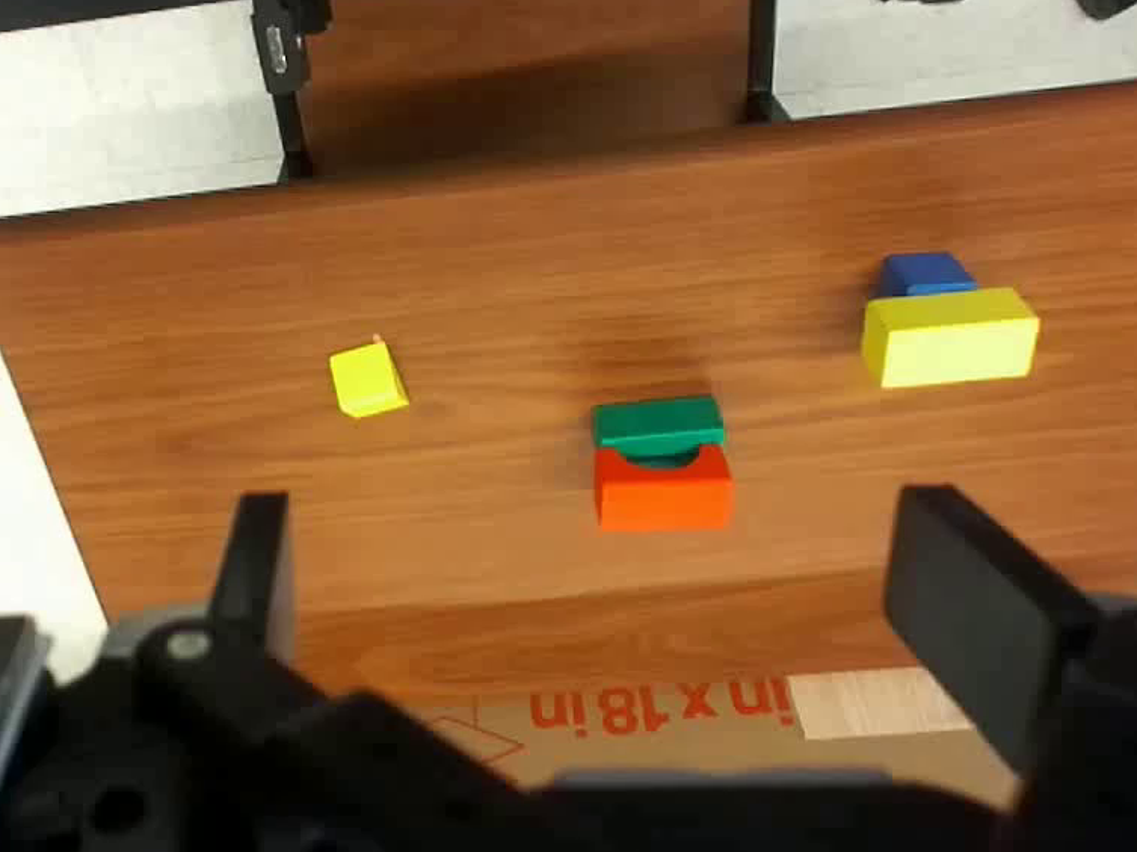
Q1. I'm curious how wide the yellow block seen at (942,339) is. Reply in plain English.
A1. Somewhere near 3.9 cm.

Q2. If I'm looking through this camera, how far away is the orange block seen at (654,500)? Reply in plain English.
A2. The camera is 54.3 cm from the orange block seen at (654,500).

